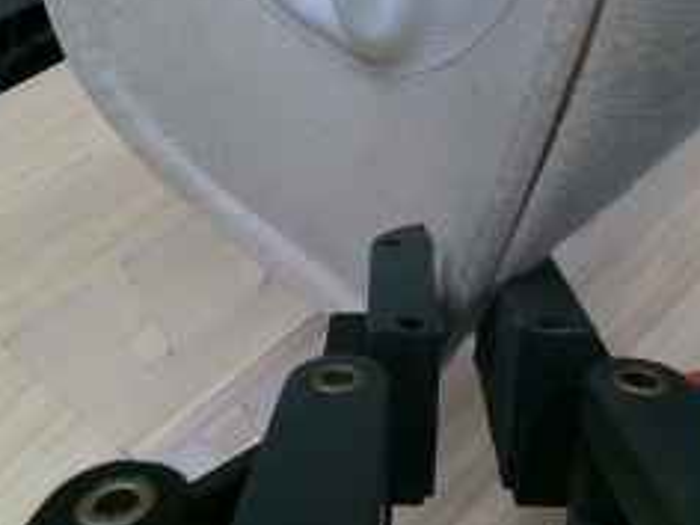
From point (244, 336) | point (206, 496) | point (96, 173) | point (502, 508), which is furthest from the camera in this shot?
point (96, 173)

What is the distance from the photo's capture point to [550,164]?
0.084 metres

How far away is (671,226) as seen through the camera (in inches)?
9.14

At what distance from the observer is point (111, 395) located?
203 millimetres

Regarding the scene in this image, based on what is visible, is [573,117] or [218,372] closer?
[573,117]

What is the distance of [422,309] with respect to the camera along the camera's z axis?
0.087 metres

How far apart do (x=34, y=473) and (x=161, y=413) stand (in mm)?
49

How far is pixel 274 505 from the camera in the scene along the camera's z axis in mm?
56

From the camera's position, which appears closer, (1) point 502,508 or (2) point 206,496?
(2) point 206,496

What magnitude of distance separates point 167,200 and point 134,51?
110 mm

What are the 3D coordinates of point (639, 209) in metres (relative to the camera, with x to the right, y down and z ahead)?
(0.111, -0.021, 0.239)

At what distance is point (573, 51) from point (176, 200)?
0.840ft

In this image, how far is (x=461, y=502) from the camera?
0.606 feet

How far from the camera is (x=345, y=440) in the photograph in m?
0.064

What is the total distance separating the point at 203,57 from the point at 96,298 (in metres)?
0.078

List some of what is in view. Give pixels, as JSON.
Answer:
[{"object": "cap", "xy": [378, 123]}]

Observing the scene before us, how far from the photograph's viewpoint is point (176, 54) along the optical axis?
0.669ft

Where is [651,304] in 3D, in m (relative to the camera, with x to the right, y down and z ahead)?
(0.104, 0.014, 0.213)
